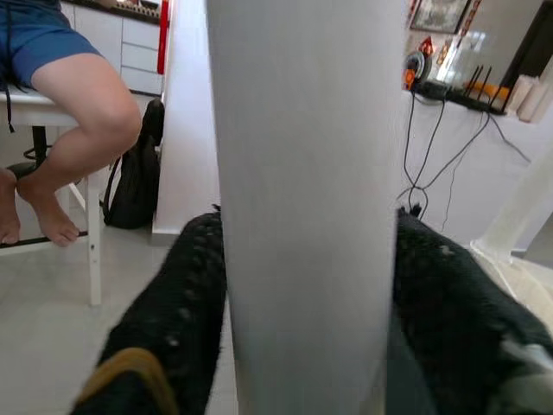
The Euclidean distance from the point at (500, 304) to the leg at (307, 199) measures 3.7 centimetres.
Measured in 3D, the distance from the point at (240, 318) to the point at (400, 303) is 3.5 centimetres.
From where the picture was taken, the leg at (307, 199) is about 5.9 centimetres away.
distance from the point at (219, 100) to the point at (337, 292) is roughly 4.0 centimetres
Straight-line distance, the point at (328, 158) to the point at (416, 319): 4.0 centimetres.
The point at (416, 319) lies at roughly 7.1 centimetres from the camera.
